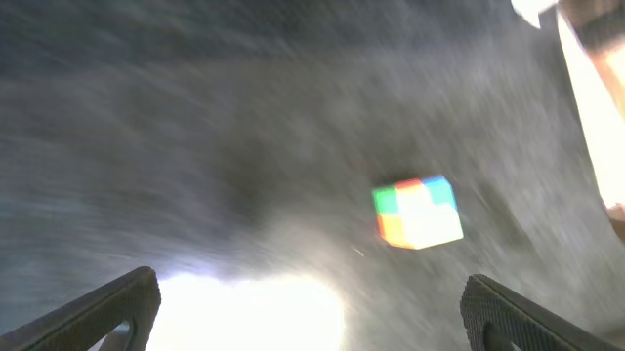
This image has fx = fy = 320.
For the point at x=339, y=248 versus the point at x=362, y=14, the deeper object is the point at x=362, y=14.
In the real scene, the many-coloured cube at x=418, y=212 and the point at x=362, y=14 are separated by 23.1 cm, point to point.
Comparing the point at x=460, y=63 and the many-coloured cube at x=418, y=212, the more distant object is the point at x=460, y=63.
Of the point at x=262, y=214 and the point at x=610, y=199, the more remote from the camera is the point at x=610, y=199.
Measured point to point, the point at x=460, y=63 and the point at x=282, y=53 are 21.1 cm apart.
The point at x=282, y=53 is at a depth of 32.6 cm.
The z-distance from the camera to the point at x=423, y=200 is 27.8 cm.
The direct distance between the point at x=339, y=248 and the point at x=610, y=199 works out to 35.7 cm.
